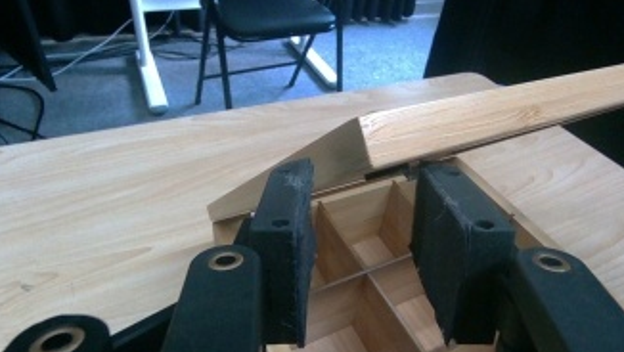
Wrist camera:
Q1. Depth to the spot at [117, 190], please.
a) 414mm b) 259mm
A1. a)

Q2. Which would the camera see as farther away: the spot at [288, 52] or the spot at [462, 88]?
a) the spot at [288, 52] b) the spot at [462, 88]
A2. a)

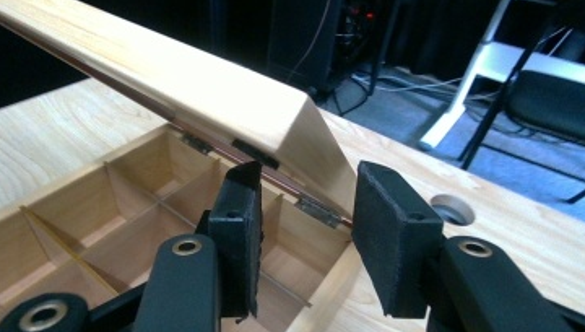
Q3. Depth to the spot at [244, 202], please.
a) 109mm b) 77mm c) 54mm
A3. b)

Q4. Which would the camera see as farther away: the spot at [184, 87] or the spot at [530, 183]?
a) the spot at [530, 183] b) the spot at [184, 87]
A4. a)

